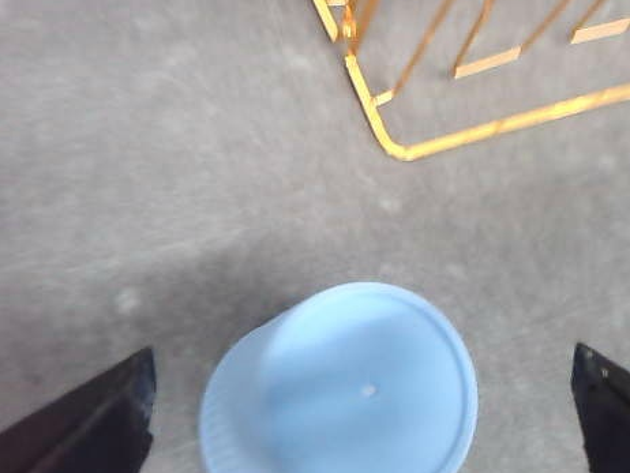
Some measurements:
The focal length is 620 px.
What's the distance to the point at 116,143 from the camera position?
Options: 14.0 cm | 28.9 cm

28.9 cm

Give the depth of the point at 48,164 relative to the camera.
Options: 28.1 cm | 18.9 cm

28.1 cm

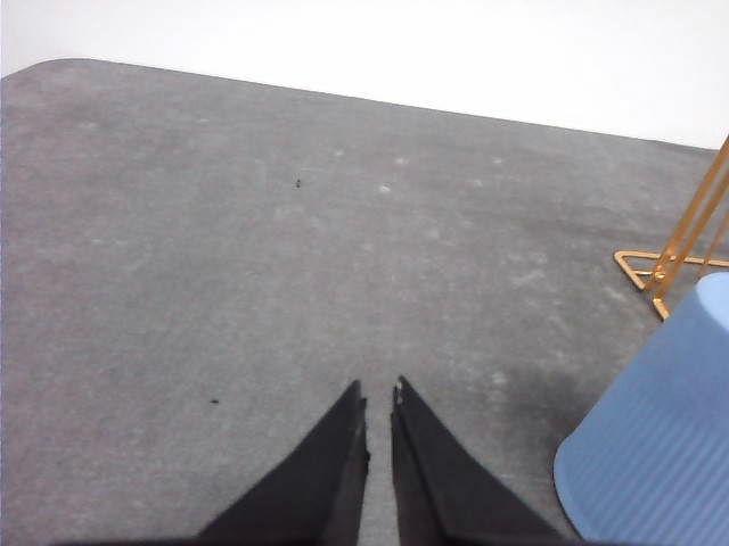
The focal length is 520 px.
What's the distance to the point at 514,520 from the camera position?
Options: 1.9 cm | 14.2 cm | 7.2 cm | 3.7 cm

7.2 cm

Give the depth of the point at 677,158 relative to the camera.
Options: 136.2 cm | 67.3 cm

67.3 cm

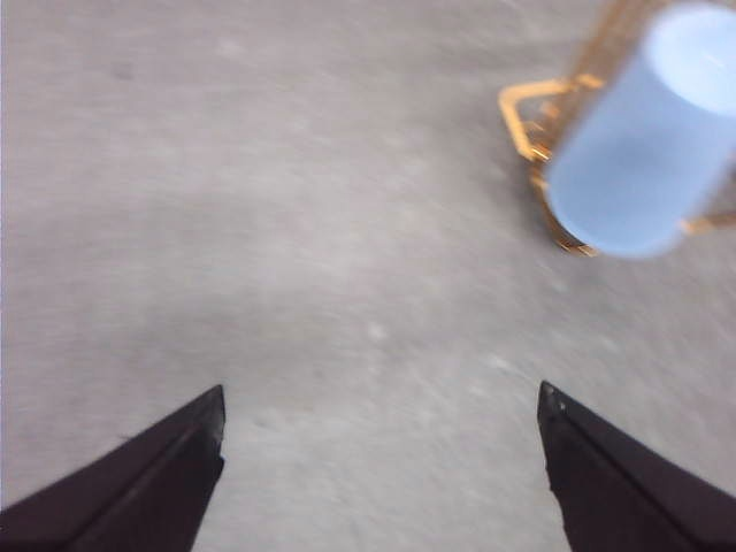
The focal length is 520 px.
What's the distance to the point at 438,415 from the camera position?
Options: 99.2 cm | 30.9 cm | 177.7 cm | 55.3 cm

30.9 cm

Give the depth of the point at 546,397 relative to the camera.
Options: 12.1 cm | 18.4 cm

12.1 cm

